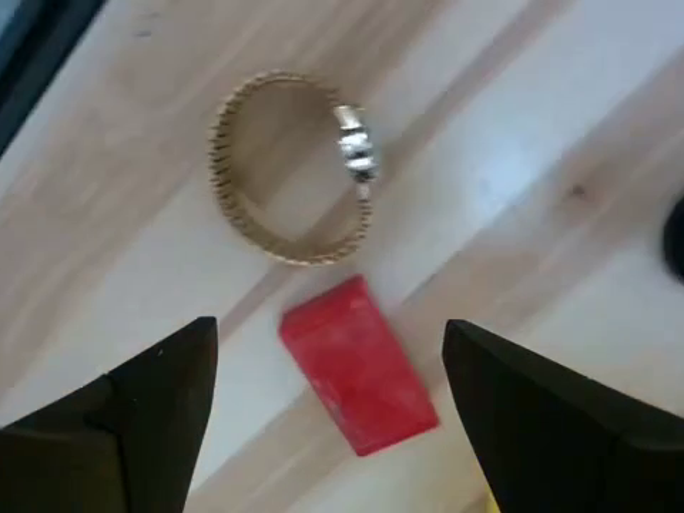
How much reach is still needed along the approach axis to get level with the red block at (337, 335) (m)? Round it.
Approximately 0.05 metres.
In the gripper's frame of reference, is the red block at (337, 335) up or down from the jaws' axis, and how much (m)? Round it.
Down: 0.03 metres.
